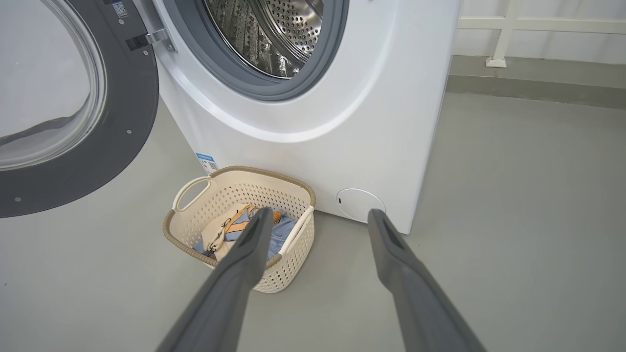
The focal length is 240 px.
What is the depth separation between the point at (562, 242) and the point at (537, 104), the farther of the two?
37 cm

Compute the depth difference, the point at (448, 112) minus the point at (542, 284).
45 cm

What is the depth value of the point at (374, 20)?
28 cm

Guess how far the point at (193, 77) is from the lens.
48 cm

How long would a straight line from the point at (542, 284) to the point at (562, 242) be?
12 cm

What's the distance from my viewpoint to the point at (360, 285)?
45 cm

